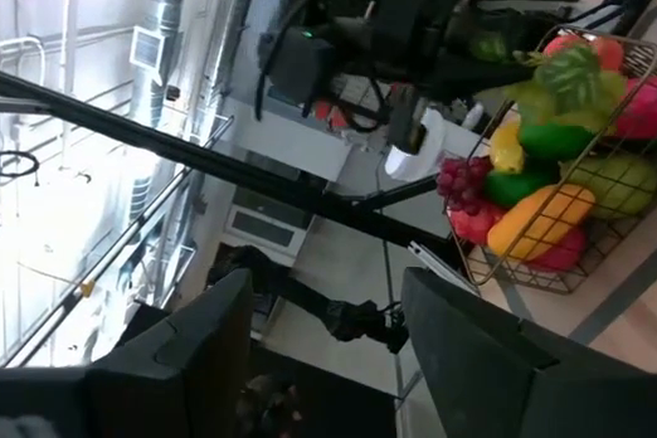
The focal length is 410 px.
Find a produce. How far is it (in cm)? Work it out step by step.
Location: (550, 219)
Opposite edges: (523, 199), (558, 241)
Apparent size = √((558 - 523)² + (241 - 199)²) = 55 px
Real size ≈ 5.8 cm
Distance = focal length × real size / apparent size = 410 × 5.8 / 55 = 43.2 cm
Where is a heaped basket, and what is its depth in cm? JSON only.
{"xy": [651, 98], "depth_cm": 37.7}
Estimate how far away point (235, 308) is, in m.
0.08
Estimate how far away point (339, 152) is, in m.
5.69
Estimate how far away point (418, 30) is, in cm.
34.5
